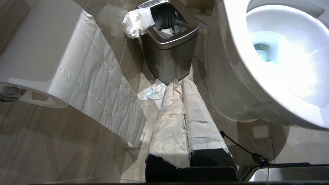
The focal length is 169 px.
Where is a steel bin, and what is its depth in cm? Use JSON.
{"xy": [169, 49], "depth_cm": 58.8}
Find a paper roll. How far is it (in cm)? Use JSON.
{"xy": [38, 51], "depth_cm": 14.9}
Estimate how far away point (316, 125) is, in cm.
33.1
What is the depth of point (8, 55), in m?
0.143
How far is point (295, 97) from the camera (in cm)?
34.1
